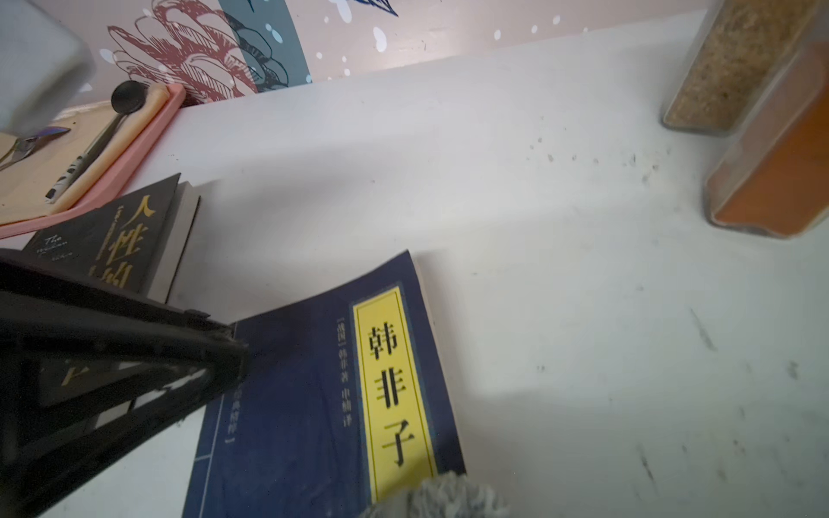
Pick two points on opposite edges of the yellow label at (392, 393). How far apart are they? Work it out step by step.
Physical span ≈ 2.3 cm
Edge pixels: (362, 397), (420, 390)
Span in the image = sqrt((420 - 362)^2 + (397 - 390)^2) = 58 px
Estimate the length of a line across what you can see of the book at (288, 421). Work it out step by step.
Physical span ≈ 11.2 cm
Edge pixels: (193, 461), (439, 360)
Span in the image = sqrt((439 - 193)^2 + (461 - 360)^2) = 266 px
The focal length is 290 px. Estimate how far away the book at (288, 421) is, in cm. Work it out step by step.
Depth = focal length * physical span / span in the image = 290 * 11.2 / 266 = 12.2 cm
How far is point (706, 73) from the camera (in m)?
0.157
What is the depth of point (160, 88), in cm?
36.9
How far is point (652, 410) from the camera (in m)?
0.119
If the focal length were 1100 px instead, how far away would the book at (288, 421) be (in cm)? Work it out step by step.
Depth = focal length * physical span / span in the image = 1100 * 11.2 / 266 = 46.3 cm
